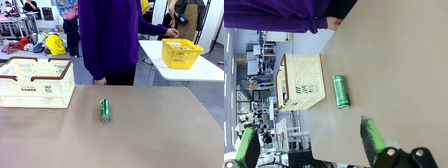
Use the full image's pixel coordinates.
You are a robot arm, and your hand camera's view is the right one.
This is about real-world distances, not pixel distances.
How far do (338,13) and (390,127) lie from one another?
0.47m

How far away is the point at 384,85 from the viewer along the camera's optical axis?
53.5 centimetres

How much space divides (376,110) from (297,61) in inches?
16.44

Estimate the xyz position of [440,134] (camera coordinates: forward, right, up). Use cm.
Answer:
(36.4, 21.9, -10.4)

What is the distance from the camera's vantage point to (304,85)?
31.83 inches

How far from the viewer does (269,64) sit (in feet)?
15.54

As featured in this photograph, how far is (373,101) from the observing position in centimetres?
57.9

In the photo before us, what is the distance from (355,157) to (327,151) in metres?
0.27

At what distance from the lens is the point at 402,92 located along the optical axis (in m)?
0.47

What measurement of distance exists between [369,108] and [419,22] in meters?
0.30

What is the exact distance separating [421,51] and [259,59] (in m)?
4.72

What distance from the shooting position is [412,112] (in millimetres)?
442

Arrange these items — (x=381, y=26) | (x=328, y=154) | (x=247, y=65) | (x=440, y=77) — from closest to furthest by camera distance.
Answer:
(x=440, y=77), (x=381, y=26), (x=328, y=154), (x=247, y=65)

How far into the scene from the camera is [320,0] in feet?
2.15

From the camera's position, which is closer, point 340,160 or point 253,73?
point 340,160

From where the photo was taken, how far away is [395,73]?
0.50 metres

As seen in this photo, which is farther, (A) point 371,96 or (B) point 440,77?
(A) point 371,96

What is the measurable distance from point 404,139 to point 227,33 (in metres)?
4.97

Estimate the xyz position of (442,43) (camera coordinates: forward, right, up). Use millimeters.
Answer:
(360, 221, 79)

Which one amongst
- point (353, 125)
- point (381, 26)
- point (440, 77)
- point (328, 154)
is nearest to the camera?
point (440, 77)

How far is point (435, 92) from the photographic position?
0.38 meters

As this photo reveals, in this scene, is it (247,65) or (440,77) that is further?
(247,65)

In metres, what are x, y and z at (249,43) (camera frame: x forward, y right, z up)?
(4.536, -2.152, 1.002)
